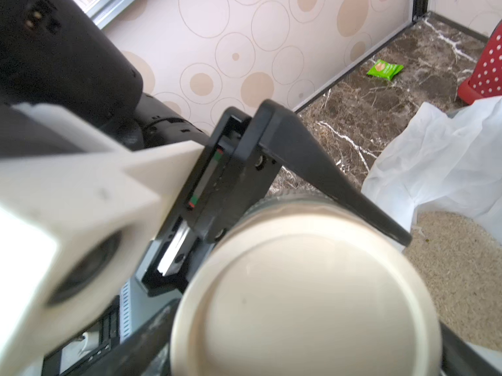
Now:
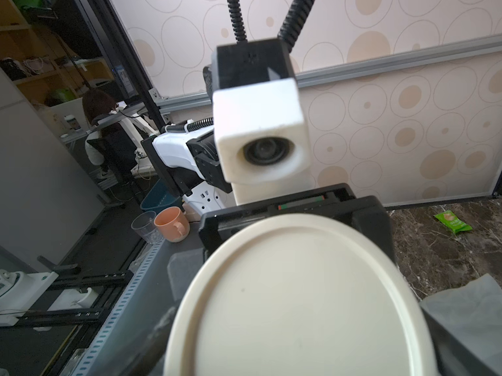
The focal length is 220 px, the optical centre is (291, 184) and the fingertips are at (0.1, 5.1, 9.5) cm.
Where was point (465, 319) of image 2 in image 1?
[416, 159]
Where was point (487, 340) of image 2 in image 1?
[438, 165]
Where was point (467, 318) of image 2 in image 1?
[417, 157]
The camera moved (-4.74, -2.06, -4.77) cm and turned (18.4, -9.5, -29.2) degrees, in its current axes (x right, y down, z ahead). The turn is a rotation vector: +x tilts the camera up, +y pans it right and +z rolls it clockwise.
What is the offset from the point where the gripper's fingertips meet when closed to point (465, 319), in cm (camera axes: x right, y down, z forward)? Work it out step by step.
Same point in image 1: (416, 159)
Lens distortion: small, but non-square pixels can throw off triangulation
Depth by eye ≈ 23.0 cm
Right of the camera ≈ 18.2 cm
Down from the camera ≈ 13.3 cm
Offset = (right, down, depth) - fingertips = (18.2, 13.3, 23.0) - (0.1, 5.1, 9.5) = (18.1, 8.2, 13.5) cm
If I closed now, would that point be between the fingertips? no
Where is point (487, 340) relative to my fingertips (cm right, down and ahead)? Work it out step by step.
Same point in image 1: (438, 165)
Lens distortion: small
With the camera's turn undone = (438, 165) rotated by (-18.4, 9.5, 29.2) degrees = (481, 341)
Disparity in x = 481 - 487 = -6 px, too small to triangulate
Depth by eye ≈ 22.6 cm
Right of the camera ≈ 20.1 cm
Down from the camera ≈ 15.0 cm
Offset = (right, down, depth) - fingertips = (20.1, 15.0, 22.6) - (0.1, 5.1, 9.5) = (20.0, 9.9, 13.1) cm
If I closed now, would that point be between the fingertips? no
